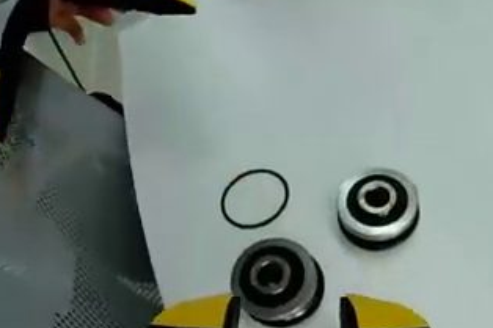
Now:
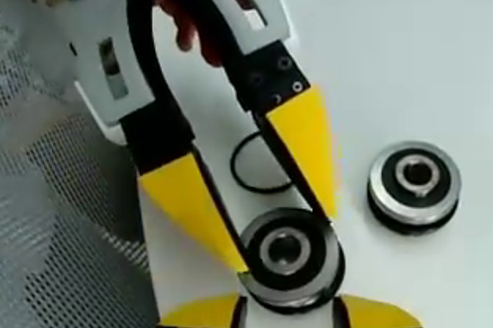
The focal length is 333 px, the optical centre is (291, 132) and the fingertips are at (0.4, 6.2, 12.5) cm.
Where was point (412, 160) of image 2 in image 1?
[371, 186]
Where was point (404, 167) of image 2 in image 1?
[365, 193]
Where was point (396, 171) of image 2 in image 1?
[358, 198]
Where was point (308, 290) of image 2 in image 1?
[294, 305]
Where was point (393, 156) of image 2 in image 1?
[356, 184]
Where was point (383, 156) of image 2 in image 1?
[348, 184]
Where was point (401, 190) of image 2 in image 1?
[364, 214]
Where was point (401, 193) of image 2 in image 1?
[364, 216]
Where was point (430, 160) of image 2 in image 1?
[388, 184]
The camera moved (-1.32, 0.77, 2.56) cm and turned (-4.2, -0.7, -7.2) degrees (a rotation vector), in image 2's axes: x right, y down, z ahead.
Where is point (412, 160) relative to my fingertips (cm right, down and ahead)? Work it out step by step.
Match in image 1: (371, 186)
Lens distortion: too large to triangulate
Depth by eye ≈ 14.1 cm
Right of the camera ≈ 5.4 cm
Down from the camera ≈ 1.3 cm
Offset = (right, down, depth) - fingertips = (5.4, 1.3, 14.1) - (0.4, 6.2, 12.5) = (5.0, -4.9, 1.6) cm
Is that point where the fingertips would close? no
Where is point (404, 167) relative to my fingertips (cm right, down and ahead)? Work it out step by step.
Match in image 1: (365, 193)
Lens distortion: small
Corrected for the turn = (365, 193) rotated by (4.2, 0.7, 7.2) degrees = (362, 177)
Shift in x = 362 - 404 = -42 px
Pixels from centre = 362 - 291 = 71 px
Depth = (focal length × move right - pixels from centre × move ahead) / shift = (333 × (-1.32) - 71 × 2.56) / (-42) = (-439.56 - 181.76) / (-42) = -621.32 / (-42) = 14.8 cm
Right of the camera ≈ 5.3 cm
Down from the camera ≈ 1.6 cm
Offset = (right, down, depth) - fingertips = (5.3, 1.6, 14.8) - (0.4, 6.2, 12.5) = (4.9, -4.6, 2.3) cm
Is that point where the fingertips would close? no
